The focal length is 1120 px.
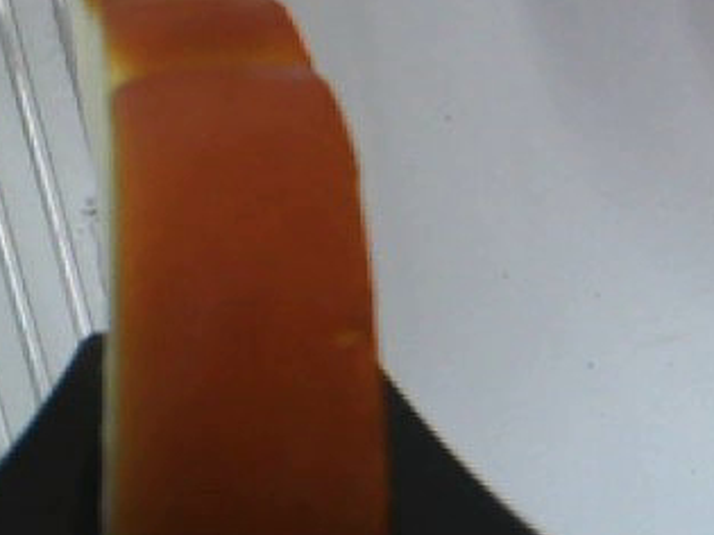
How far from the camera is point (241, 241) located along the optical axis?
7.5cm

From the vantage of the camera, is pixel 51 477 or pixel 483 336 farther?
pixel 483 336

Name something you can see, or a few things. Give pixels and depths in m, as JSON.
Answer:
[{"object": "upright bread slice", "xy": [232, 307], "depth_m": 0.074}]

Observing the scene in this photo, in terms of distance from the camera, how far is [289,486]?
0.074 metres

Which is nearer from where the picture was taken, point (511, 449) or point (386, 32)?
point (386, 32)

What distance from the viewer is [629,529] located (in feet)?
0.772

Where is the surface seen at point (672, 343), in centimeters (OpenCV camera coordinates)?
(5.7, 1.3, 22.1)

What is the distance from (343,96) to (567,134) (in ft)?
0.132

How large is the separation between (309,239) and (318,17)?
0.125m

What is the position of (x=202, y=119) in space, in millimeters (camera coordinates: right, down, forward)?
(-11, -11, 80)

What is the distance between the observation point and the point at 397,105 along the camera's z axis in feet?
0.661

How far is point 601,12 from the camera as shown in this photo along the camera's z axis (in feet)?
0.644

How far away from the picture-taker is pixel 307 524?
0.245ft

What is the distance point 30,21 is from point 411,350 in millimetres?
94

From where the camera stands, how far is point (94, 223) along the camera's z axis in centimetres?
20.7

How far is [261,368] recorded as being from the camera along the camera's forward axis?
0.074 m

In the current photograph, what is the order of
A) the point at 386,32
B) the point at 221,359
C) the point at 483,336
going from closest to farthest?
the point at 221,359 → the point at 386,32 → the point at 483,336

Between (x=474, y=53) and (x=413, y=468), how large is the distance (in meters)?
0.121
